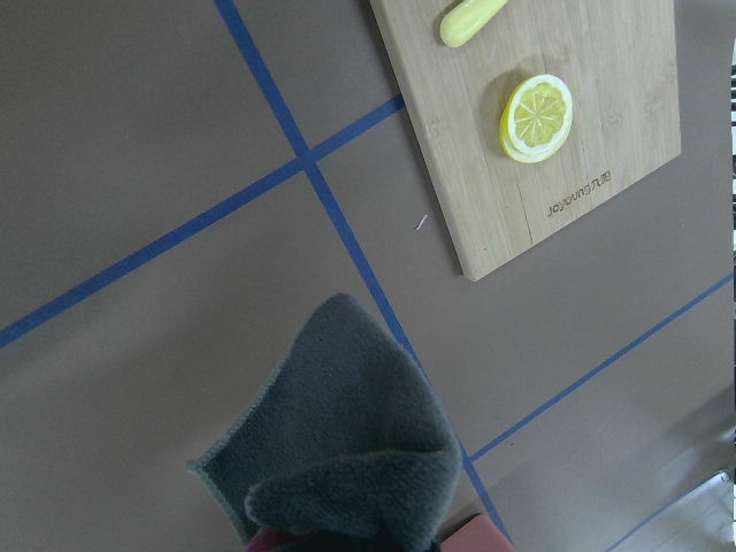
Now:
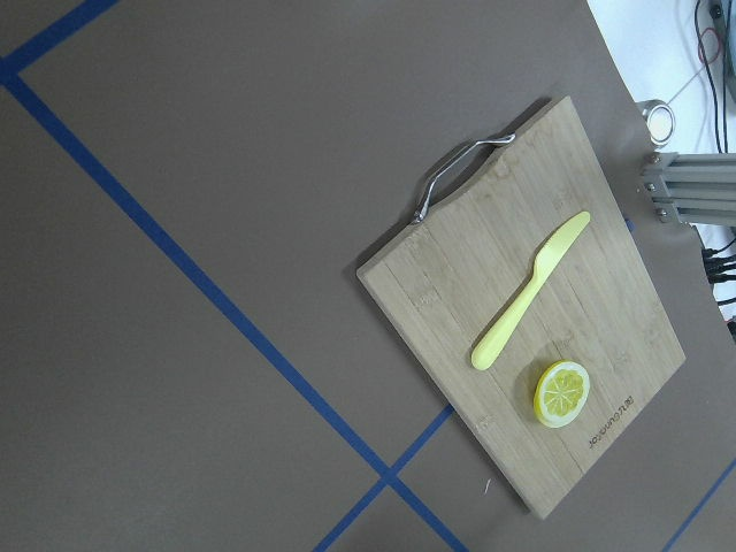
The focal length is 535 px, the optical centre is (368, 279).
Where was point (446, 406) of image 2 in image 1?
[395, 96]
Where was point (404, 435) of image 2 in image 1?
[335, 110]
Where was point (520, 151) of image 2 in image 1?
out of view
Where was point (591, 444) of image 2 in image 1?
[551, 212]
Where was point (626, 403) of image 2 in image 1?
[602, 177]
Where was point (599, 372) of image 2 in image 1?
[585, 123]
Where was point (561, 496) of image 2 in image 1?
[501, 261]
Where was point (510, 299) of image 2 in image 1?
out of view
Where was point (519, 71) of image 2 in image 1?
out of view
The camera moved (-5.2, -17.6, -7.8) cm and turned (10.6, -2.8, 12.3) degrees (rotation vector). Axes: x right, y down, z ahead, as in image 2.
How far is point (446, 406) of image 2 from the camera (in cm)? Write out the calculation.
Match in image 1: (395, 96)
Lens distortion: small
Corrected for the turn = (395, 96) rotated by (-10.6, 2.8, -12.3) degrees = (392, 196)
Disparity in y = 196 - 406 = -210 px
Pixels from centre = 196 - 279 = -83 px
Depth = (focal length · move down - pixels from centre · move ahead) / disparity = (535 · (-17.6) - (-83) · (-7.8)) / (-210) = (-9416 - 647.4) / (-210) = -10063.4 / (-210) = 47.9 cm
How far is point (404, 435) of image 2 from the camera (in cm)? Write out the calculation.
Match in image 1: (335, 110)
Lens distortion: small
Corrected for the turn = (335, 110) rotated by (-10.6, 2.8, -12.3) degrees = (338, 221)
Disparity in y = 221 - 435 = -214 px
Pixels from centre = 221 - 279 = -58 px
Depth = (focal length · move down - pixels from centre · move ahead) / disparity = (535 · (-17.6) - (-58) · (-7.8)) / (-214) = (-9416 - 452.4) / (-214) = -9868.4 / (-214) = 46.1 cm
